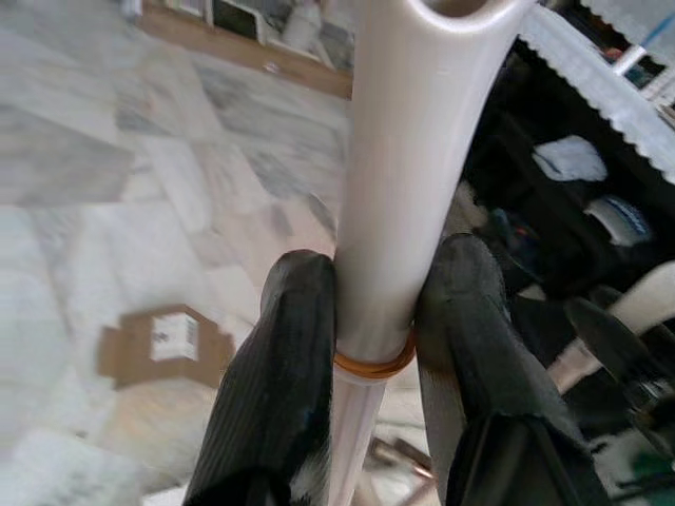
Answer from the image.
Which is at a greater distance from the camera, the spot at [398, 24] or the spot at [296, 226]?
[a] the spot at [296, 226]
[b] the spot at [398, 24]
[a] the spot at [296, 226]
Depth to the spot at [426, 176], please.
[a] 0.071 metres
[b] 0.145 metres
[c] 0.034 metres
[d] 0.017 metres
[a] 0.071 metres
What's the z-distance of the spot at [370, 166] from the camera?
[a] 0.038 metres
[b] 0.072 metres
[b] 0.072 metres
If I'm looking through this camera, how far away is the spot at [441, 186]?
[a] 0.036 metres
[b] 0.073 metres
[b] 0.073 metres
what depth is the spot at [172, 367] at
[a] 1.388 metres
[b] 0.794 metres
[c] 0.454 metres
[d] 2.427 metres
[b] 0.794 metres
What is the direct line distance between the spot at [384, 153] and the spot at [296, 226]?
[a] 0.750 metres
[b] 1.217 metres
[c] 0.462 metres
[b] 1.217 metres
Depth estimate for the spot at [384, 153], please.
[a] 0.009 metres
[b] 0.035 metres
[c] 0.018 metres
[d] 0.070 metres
[d] 0.070 metres
